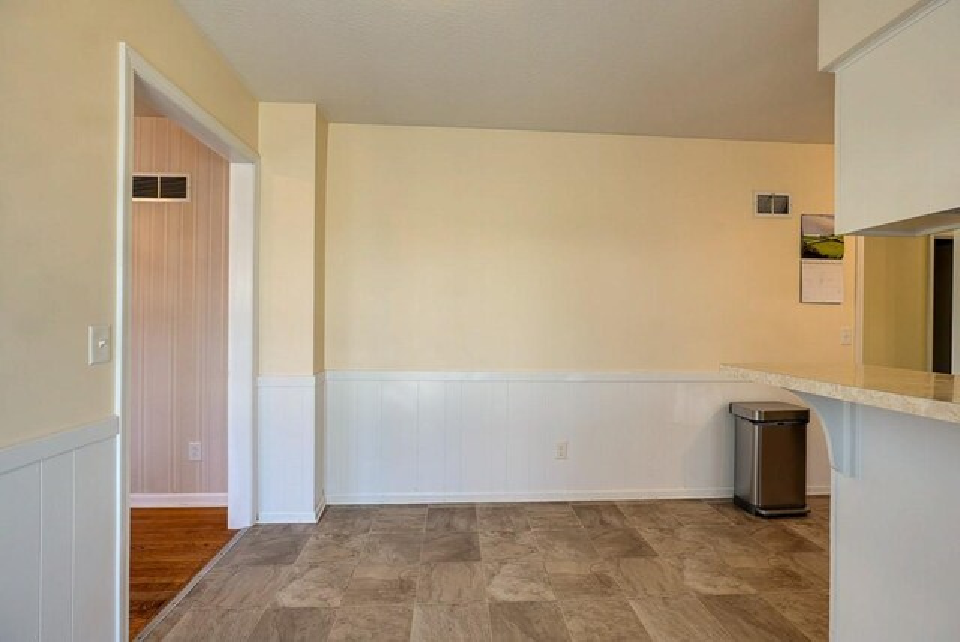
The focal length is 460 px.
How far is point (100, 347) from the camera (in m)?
1.488
